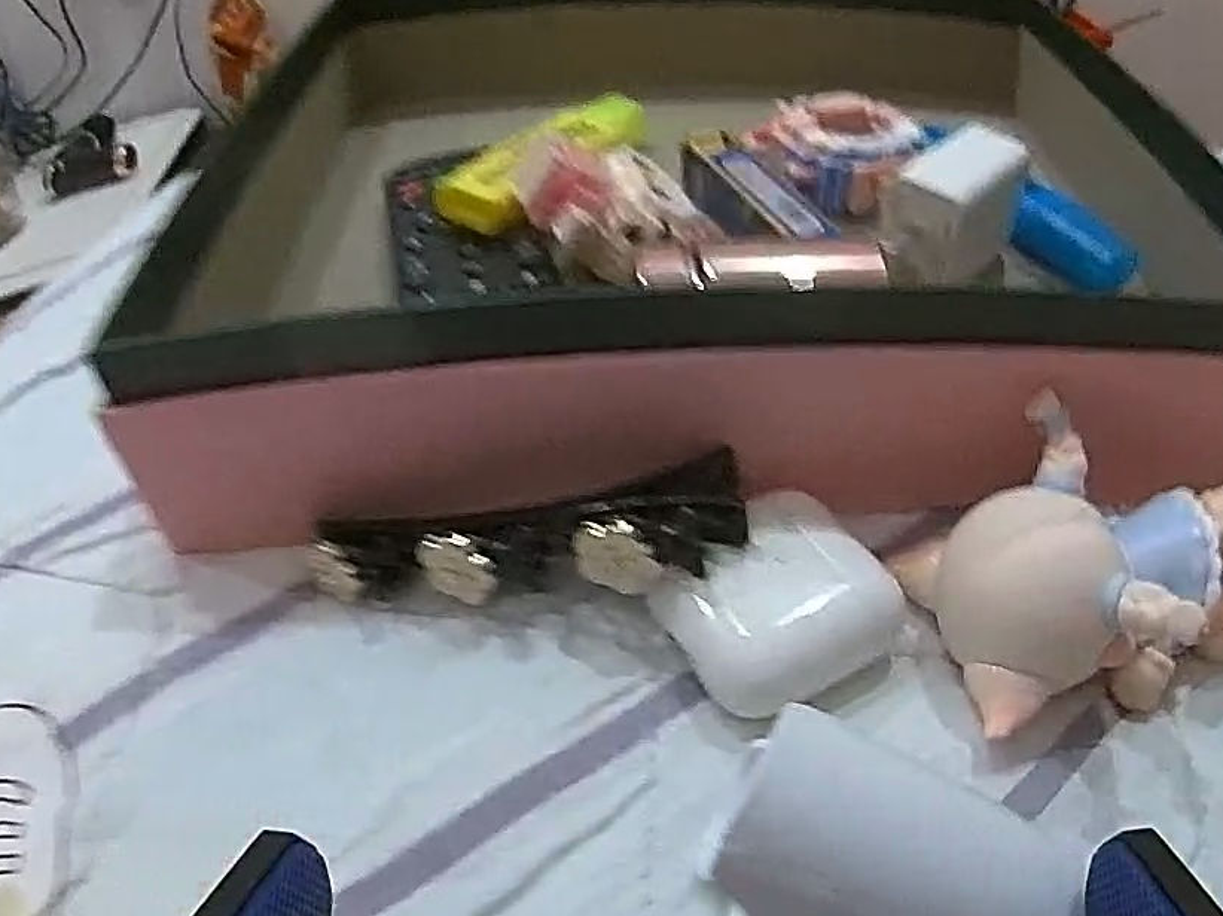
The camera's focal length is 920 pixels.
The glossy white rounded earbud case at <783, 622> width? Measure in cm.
4 centimeters.
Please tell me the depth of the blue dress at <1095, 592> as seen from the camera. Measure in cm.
16 centimeters.
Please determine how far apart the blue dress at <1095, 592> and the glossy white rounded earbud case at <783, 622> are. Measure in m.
0.06 meters.
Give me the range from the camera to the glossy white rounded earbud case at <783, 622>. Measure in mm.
165 millimeters.
